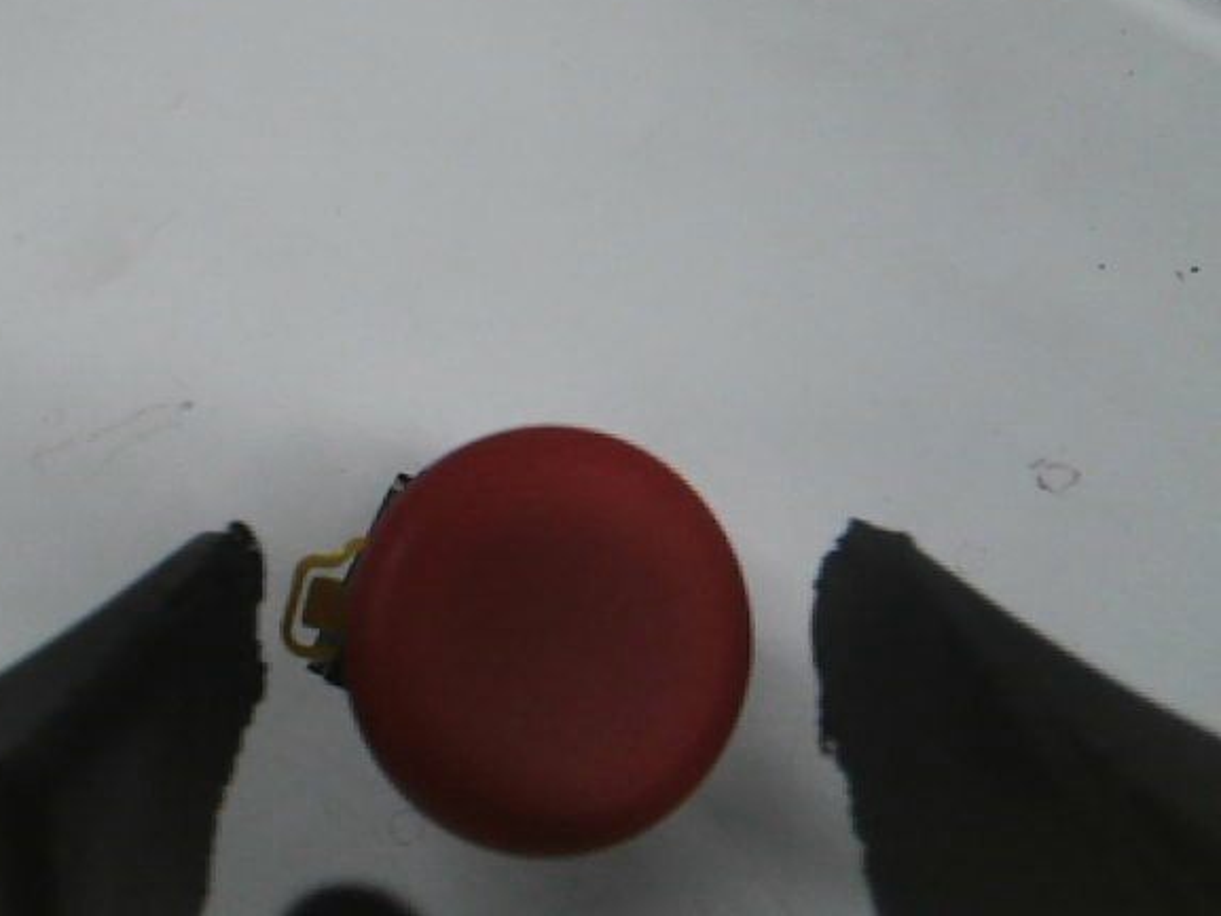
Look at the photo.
Q1. Determine the physical width of the red button.
1: 38 mm 2: 282 mm 3: 144 mm 4: 74 mm
A1. 1

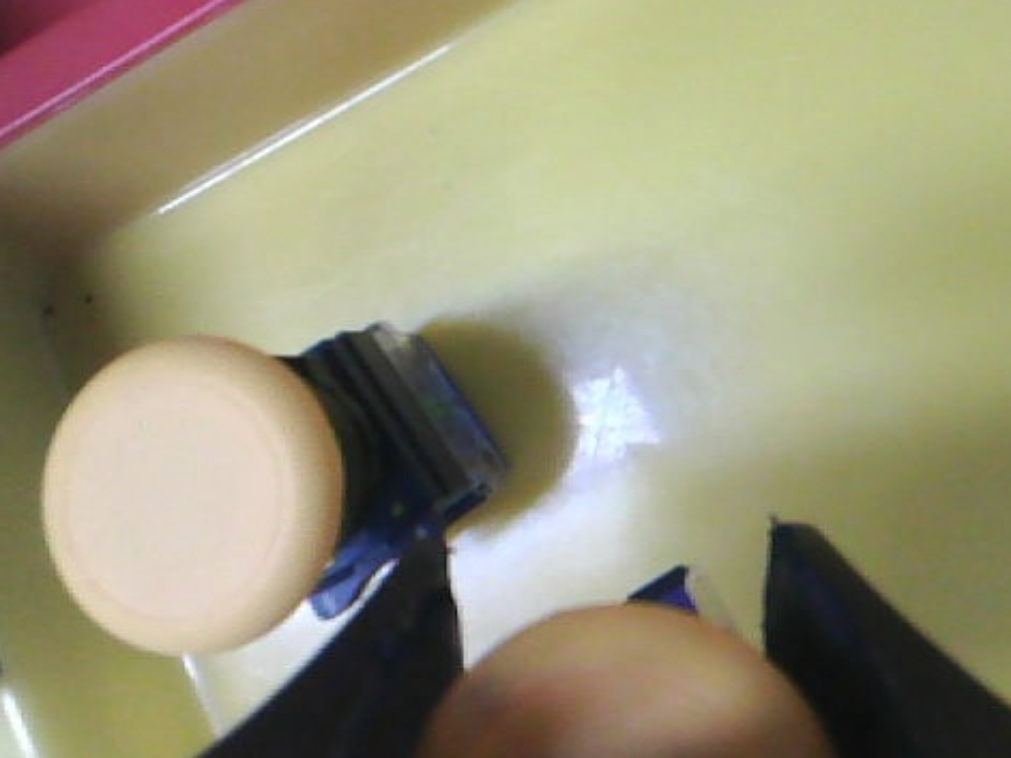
Q2. Determine the physical width of the round yellow mushroom-head push button.
1: 27 mm 2: 39 mm 3: 18 mm 4: 13 mm
A2. 2

